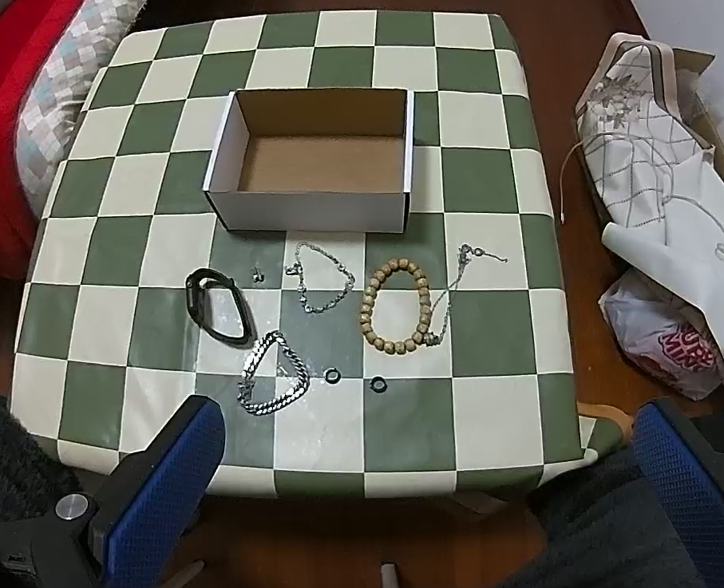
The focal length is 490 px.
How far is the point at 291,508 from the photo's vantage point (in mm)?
787

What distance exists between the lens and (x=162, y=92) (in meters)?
0.55

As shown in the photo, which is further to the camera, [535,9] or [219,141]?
[535,9]

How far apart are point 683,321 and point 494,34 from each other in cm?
54.3

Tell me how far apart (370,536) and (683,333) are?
2.029ft

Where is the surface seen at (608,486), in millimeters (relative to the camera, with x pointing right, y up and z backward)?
(221, -183, -390)

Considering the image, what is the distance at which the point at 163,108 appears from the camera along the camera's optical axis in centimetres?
53.7

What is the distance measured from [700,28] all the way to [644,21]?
29.5 centimetres

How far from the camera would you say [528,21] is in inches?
46.25

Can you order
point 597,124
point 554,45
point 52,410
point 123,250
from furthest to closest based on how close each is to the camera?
1. point 554,45
2. point 597,124
3. point 123,250
4. point 52,410

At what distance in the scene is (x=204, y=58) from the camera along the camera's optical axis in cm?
56.4

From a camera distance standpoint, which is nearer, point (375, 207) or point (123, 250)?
point (375, 207)

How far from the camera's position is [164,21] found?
48.71 inches

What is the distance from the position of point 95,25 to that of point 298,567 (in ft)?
3.08

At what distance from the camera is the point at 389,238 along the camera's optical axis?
463 millimetres

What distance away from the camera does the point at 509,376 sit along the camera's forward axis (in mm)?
411

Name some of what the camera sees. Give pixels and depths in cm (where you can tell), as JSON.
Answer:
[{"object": "wooden bead bracelet", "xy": [398, 305]}, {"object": "green-and-white checkered table", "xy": [496, 357], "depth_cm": 41.8}, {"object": "black band", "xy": [221, 306]}, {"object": "thin silver chain", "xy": [321, 278]}, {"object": "thick silver chain", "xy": [273, 372]}, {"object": "open white cardboard box", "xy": [317, 161], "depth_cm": 49.5}]

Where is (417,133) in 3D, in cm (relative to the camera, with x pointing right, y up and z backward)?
(5.7, 17.1, -50.3)
